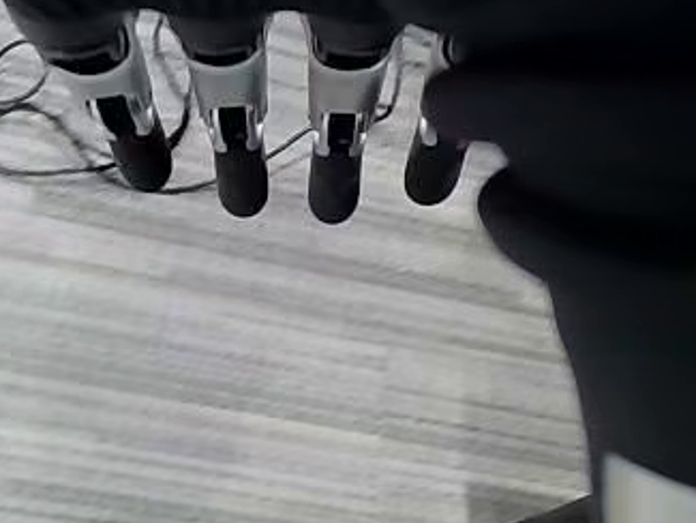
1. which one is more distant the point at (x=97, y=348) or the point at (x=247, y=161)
The point at (x=97, y=348).
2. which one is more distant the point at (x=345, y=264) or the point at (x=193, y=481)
The point at (x=345, y=264).
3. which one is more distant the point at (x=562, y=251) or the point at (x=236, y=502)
The point at (x=236, y=502).
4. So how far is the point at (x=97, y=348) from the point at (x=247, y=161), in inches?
They're about 19.8 in apart.
